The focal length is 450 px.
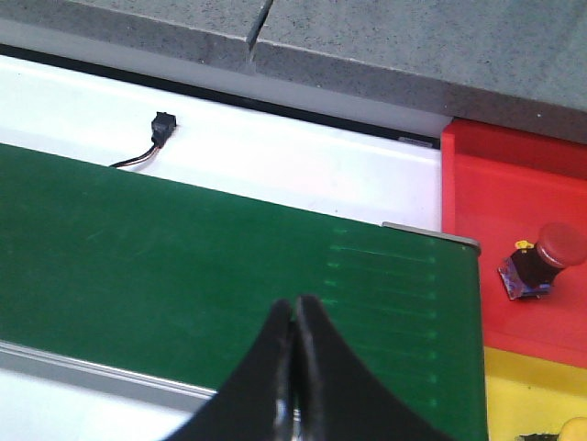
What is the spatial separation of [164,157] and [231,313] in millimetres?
225

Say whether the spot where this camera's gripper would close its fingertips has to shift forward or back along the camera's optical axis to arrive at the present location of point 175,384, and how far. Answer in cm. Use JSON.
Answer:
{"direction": "forward", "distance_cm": 15.9}

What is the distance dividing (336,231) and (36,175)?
0.24 meters

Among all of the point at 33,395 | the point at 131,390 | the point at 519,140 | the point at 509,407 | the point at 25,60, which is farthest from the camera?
the point at 25,60

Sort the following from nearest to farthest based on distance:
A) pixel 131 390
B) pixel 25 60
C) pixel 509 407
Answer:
pixel 131 390
pixel 509 407
pixel 25 60

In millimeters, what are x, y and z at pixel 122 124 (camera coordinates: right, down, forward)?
(-189, -94, 490)

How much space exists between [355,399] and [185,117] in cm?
47.4

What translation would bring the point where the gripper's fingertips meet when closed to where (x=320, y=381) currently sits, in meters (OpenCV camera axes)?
(0.003, -0.003, -0.041)

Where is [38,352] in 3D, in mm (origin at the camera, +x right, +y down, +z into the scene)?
(-160, 87, 281)

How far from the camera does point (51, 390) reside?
328 mm

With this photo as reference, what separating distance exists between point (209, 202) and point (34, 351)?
0.497 feet

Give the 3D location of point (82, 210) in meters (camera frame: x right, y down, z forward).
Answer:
(-0.161, 0.000, 0.340)

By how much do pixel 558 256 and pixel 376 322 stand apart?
6.13 inches

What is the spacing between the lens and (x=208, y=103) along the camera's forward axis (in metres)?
0.52

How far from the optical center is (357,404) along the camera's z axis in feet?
0.23

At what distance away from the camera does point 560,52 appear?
480 mm

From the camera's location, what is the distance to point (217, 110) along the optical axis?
1.696 ft

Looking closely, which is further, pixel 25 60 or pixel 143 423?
pixel 25 60

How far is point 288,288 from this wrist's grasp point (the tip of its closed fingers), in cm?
20.2

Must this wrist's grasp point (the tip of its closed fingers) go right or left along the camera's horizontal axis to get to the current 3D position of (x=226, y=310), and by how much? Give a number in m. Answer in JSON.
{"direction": "left", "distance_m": 0.048}

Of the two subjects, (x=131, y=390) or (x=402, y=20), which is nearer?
(x=131, y=390)

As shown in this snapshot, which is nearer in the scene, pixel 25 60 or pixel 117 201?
pixel 117 201

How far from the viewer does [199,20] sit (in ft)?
1.49

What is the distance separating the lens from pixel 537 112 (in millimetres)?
438

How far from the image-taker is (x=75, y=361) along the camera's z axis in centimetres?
28.0

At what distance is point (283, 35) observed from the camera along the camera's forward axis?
454 millimetres

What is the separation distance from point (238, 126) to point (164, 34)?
0.385 ft
